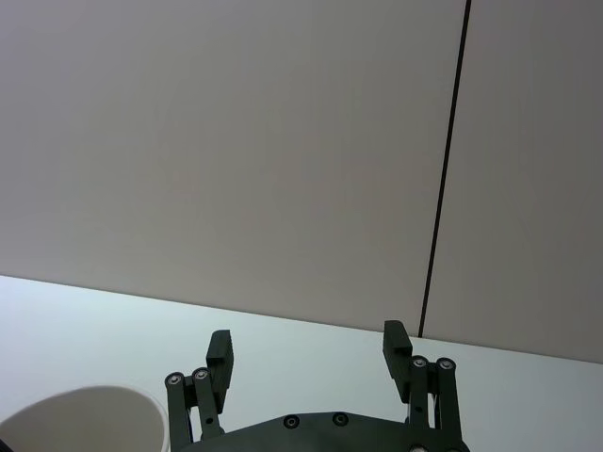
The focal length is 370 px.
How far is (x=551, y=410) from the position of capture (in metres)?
0.32

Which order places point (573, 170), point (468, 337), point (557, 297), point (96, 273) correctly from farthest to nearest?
1. point (96, 273)
2. point (468, 337)
3. point (557, 297)
4. point (573, 170)

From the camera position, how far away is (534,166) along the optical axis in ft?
1.10

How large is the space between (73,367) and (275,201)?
27.3cm

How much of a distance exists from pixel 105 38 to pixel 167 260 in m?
0.26

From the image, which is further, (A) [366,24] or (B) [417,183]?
(B) [417,183]

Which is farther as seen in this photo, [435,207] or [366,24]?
[435,207]

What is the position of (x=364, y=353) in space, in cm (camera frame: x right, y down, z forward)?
(7.0, 13.7, 39.8)

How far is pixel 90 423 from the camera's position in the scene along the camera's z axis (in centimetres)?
19.5

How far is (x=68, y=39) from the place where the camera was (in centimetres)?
40.6

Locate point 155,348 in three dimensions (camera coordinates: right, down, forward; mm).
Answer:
(-159, 136, 409)

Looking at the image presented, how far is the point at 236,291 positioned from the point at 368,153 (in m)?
0.24

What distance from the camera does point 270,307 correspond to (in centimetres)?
46.4

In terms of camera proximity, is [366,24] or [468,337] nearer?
[366,24]

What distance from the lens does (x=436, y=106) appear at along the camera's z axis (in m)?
0.34

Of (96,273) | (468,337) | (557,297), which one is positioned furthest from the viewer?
(96,273)

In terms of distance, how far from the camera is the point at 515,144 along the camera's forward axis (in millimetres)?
333

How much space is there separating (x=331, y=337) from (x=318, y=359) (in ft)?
0.13

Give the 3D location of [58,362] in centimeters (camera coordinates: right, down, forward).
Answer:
(-25.5, 14.4, 39.0)

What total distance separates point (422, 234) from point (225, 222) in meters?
0.22

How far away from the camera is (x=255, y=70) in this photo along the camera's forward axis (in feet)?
1.21

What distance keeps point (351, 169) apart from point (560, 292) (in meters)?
0.24

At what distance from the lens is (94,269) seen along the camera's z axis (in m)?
0.52
